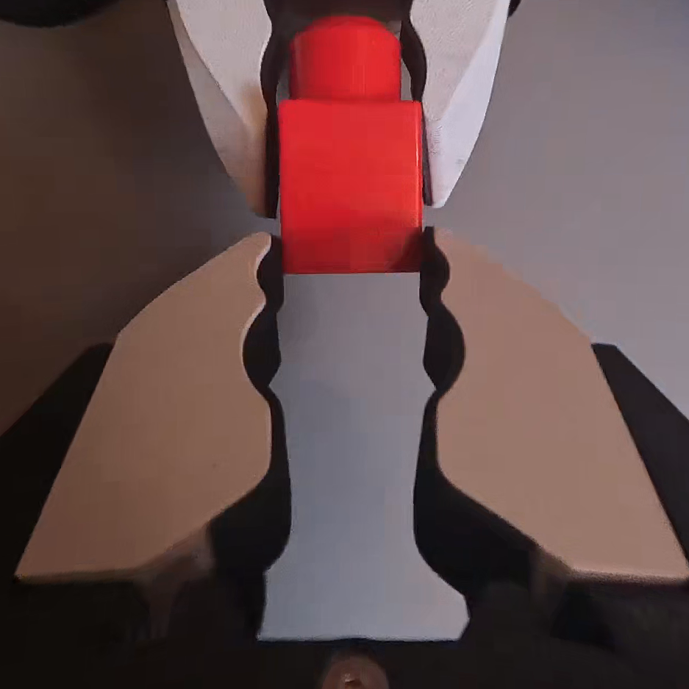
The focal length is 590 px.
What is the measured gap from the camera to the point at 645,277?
0.710ft

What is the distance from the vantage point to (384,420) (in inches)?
7.96

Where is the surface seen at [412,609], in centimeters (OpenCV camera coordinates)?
(2.1, 7.8, 18.9)

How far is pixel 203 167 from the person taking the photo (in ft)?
0.732

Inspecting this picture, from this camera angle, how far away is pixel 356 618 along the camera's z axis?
0.617 feet

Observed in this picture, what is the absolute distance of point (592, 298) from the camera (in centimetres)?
21.4

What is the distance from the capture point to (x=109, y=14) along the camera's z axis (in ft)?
0.785

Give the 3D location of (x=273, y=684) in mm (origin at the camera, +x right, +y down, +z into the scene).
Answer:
(-6, 28, 54)

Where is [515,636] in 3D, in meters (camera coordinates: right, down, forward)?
(0.016, 0.027, 0.060)

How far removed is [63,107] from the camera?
228 mm

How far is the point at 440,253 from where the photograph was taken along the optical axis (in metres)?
0.116

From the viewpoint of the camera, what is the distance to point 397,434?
201 millimetres
